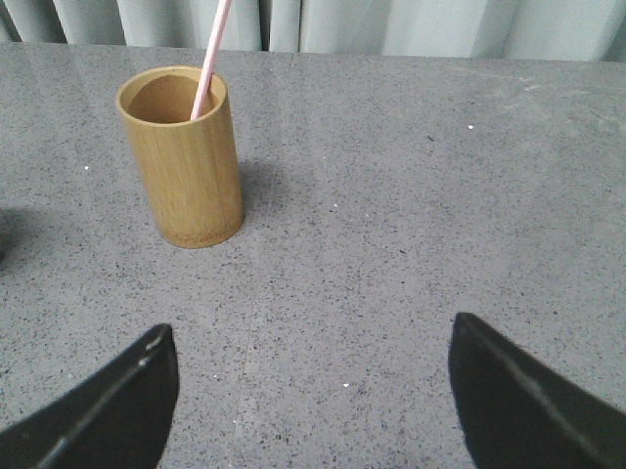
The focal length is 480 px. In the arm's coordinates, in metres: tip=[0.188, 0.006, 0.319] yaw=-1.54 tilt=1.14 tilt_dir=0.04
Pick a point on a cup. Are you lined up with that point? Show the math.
Cup: at (186, 158)
Spot straight below the gripper: below the image
Gap right in the image ~ -0.096 m
Gap up in the image ~ 0.212 m
Image right, in the arm's axes = (cos(yaw), sin(yaw)) = (cos(-1.54), sin(-1.54)) = (0.031, -1.000)
Image up, in the arm's axes = (-sin(yaw), cos(yaw)) = (1.000, 0.031)
Move = gap right * image right + gap up * image up = -0.096 * (0.031, -1.000) + 0.212 * (1.000, 0.031) = (0.209, 0.103) m
New position = tip + move = (0.188, 0.006) + (0.209, 0.103) = (0.397, 0.109) m
Distance to move = sqrt(0.209**2 + 0.103**2) = 0.233 m
Lined up (within 0.02 m)? 0.233 >= 0.02, so no
